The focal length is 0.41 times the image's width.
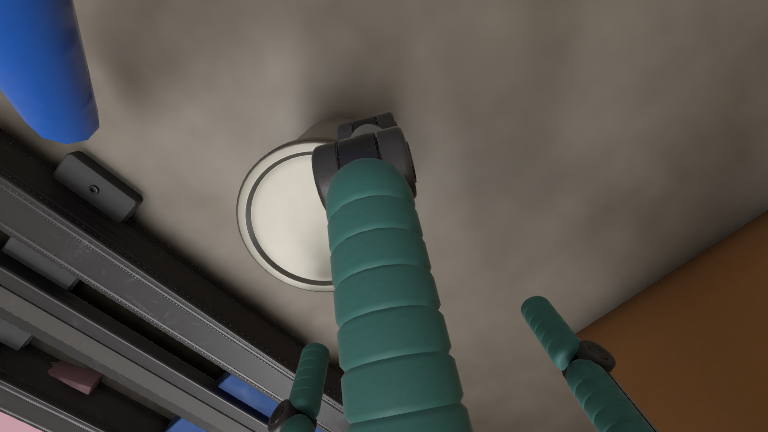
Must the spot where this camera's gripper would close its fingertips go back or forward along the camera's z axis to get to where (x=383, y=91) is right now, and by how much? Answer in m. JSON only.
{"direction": "forward", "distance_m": 0.084}

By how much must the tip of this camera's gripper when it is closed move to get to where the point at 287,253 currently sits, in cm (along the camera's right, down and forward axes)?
(-6.4, -1.1, 0.4)

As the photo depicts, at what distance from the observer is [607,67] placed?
25.3 cm

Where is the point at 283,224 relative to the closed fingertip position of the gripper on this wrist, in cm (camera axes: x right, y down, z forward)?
(-6.5, -2.7, -0.3)

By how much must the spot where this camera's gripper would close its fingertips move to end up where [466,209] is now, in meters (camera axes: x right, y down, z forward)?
(0.061, -0.037, 0.124)

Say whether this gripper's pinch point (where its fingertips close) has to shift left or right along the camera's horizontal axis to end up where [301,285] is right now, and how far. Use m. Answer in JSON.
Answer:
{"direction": "left", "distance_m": 0.059}

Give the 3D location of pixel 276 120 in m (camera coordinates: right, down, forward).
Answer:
(-0.085, -0.076, 0.264)

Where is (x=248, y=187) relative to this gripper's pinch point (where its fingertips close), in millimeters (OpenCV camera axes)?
(-79, -45, -13)

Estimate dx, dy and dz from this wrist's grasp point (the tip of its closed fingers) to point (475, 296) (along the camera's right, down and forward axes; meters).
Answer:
(0.079, 0.050, 0.161)

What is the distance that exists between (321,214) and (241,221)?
0.040 metres

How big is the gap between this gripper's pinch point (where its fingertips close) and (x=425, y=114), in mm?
146

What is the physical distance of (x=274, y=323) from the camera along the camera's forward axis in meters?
0.339

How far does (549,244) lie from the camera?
31.2 cm

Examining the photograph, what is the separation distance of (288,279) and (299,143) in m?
0.075

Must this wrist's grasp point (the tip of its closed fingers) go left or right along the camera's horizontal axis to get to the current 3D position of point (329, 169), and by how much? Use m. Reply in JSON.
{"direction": "left", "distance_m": 0.023}

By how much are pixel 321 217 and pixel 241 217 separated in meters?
0.040

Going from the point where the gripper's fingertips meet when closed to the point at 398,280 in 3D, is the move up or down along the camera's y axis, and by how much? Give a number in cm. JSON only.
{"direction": "up", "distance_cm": 2.3}

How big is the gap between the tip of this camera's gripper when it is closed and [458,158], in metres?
0.141

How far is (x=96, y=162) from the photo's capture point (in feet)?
0.891

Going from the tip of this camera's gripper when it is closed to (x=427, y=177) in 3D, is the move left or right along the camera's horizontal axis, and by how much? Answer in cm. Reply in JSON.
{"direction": "right", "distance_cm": 2.4}
